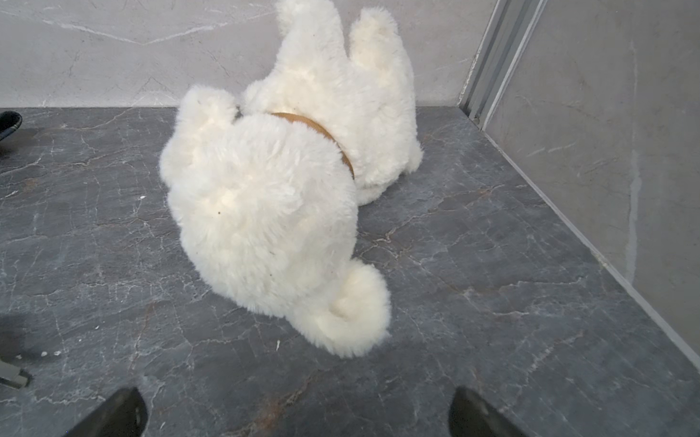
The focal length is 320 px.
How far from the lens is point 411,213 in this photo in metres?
0.290

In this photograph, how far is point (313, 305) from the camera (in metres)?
0.171

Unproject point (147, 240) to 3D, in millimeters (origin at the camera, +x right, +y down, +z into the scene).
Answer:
(-155, 16, 224)

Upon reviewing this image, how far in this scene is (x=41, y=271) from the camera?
0.625ft

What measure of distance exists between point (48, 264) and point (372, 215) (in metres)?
0.246

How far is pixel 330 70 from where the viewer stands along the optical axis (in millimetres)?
210

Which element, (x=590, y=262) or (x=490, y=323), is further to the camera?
(x=590, y=262)

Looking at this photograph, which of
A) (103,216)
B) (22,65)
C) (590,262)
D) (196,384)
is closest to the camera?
(196,384)

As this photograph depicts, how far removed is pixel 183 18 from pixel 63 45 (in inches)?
5.57

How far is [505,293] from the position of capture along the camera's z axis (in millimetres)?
246

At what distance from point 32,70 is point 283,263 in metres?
0.424

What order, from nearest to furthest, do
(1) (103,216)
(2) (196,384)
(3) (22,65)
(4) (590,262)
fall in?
(2) (196,384) → (1) (103,216) → (4) (590,262) → (3) (22,65)

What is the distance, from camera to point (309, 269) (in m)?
0.159

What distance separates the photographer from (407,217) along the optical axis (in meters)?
0.285

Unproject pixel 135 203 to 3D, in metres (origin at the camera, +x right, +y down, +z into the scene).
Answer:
(-0.182, -0.012, 0.247)

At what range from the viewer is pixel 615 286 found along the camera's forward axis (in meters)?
0.268

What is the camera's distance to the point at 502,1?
41.2 cm

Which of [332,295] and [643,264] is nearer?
[332,295]

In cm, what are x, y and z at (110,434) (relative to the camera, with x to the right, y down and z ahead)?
(-5.2, 4.4, 6.2)

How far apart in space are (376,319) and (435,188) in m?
0.166

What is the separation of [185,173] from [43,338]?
134mm

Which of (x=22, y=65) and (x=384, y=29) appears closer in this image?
(x=384, y=29)

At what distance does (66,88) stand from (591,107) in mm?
581
